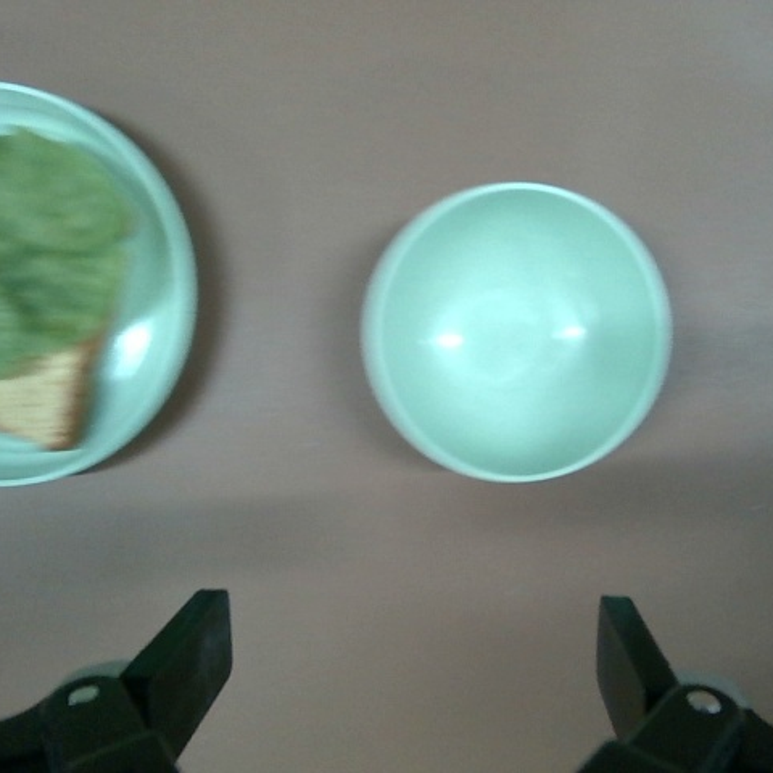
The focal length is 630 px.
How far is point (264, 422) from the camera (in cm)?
33.6
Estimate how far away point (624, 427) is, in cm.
28.6
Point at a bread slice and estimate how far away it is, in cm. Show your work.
Pixel: (39, 406)
Opposite edges: (20, 372), (45, 449)
Apparent span = √((45 − 20)² + (449 − 372)²) = 81 px
Actual span ≈ 4.0 cm
Distance = focal length × actual span ÷ apparent span = 630 × 4.0 ÷ 81 = 31.1 cm
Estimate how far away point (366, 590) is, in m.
0.344
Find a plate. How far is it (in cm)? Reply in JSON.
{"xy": [150, 337], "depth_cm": 32.1}
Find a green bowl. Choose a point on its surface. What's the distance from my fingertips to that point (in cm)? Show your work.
Where the fingertips would meet: pixel (415, 629), depth ≈ 16.4 cm
Green bowl: pixel (519, 313), depth ≈ 32.4 cm
Forward = object depth − fingertip depth = 32.4 − 16.4 = 16.0 cm
Right of the fingertips ≈ 4.4 cm
Down from the fingertips ≈ -10.4 cm
Distance = √(forward² + right² + down²) = √(16.0² + 4.4² + (-10.4)²) = 19.6 cm
